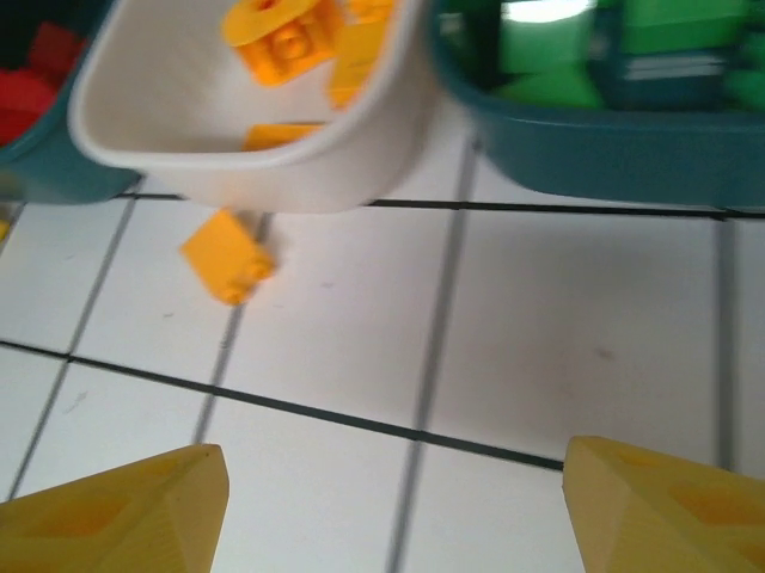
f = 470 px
Q1. Swinging the camera to the left, is the white tile at (538, 334) lost from view earlier or later than the middle of the current shot?
1: earlier
2: later
A1. 1

Q2. If the image were flipped left-to-right, on which side of the white tile at (538, 334) would the orange lego at (228, 257) be, right or left?
1: left
2: right
A2. 2

